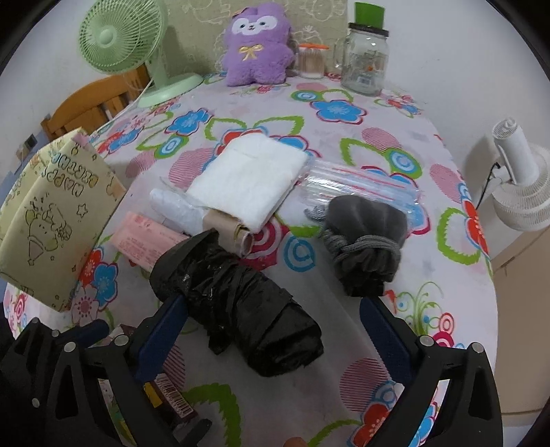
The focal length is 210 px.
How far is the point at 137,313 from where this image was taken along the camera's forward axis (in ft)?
0.425

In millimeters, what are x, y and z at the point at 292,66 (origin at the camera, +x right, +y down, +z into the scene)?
(42, -376, 361)

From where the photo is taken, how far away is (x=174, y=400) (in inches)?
3.53

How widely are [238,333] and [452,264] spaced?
17.5 centimetres

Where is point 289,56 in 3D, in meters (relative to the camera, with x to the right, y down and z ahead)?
(0.031, -0.346, 0.299)

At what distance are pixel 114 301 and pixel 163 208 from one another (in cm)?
9.1

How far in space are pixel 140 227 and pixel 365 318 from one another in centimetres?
18.3

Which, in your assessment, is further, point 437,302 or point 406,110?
point 406,110

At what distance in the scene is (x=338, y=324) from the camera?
0.397 ft

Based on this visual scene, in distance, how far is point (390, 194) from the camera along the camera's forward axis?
5.51 inches

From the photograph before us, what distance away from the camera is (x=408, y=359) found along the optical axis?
2.24 inches

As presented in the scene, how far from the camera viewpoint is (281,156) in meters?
0.171

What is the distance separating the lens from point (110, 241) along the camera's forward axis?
0.164 metres

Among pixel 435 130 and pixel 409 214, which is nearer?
pixel 409 214

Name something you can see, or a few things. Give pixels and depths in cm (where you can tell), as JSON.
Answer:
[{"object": "green fan", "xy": [120, 37]}, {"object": "glass jar", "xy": [366, 58]}, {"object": "pink packet", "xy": [144, 240], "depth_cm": 15.2}, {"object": "purple plush", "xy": [256, 47]}, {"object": "white bag roll", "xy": [171, 206], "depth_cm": 15.1}, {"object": "white fan", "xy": [518, 182]}]

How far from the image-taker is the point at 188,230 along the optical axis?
0.499ft

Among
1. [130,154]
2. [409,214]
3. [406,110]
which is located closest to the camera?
[409,214]

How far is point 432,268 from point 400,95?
0.398 metres
